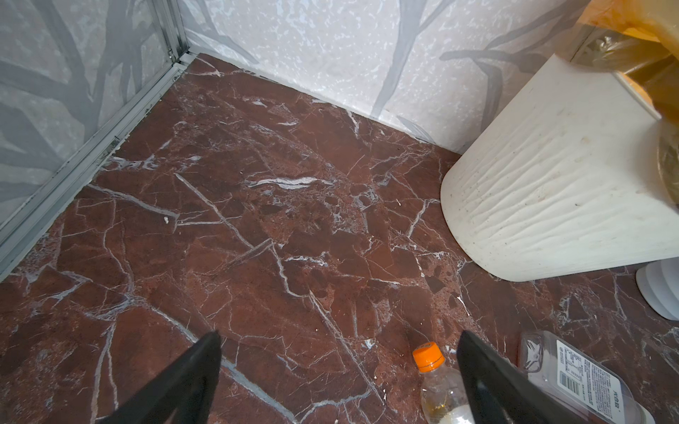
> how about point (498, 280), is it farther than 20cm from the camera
Yes.
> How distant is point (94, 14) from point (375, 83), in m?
Roughly 0.410m.
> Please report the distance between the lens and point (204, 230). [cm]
29.3cm.
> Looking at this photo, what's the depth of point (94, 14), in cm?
Its depth is about 31.2cm.
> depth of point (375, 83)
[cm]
Close to 44.0cm.
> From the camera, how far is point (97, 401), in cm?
I'd estimate 20.8cm.
